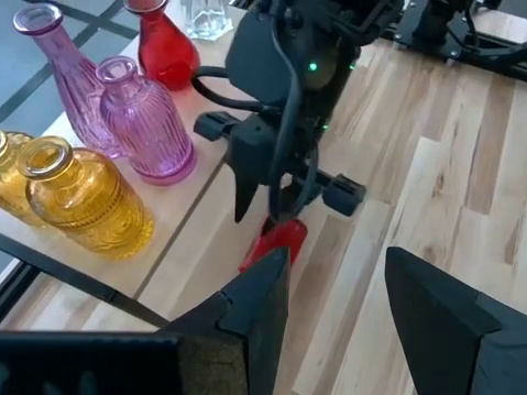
Question: Name the object, the yellow vase seen at (84, 199) or the red vase seen at (169, 58), that is farther from the gripper's fingertips.
Answer: The red vase.

Question: Which direction on screen, down or up, brings the yellow vase seen at (84, 199) to the pink vase seen at (138, 109)?
Answer: Up.

Question: Which sideways direction, as seen in the image, moves the gripper away from the pink vase seen at (138, 109)?
Answer: Right.

Question: Will moving the gripper forward by 9 centimeters overshoot the pink vase seen at (138, 109) at the fingertips? (Y/N)
Answer: N.

